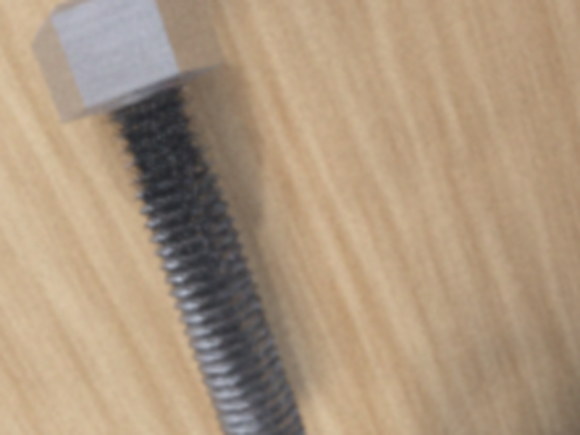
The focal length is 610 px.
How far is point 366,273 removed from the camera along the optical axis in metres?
0.154

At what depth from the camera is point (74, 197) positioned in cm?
14.3

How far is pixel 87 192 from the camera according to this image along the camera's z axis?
0.143m

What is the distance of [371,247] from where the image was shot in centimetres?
15.4

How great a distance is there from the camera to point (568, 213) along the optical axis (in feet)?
0.518

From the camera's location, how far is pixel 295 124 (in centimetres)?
14.7
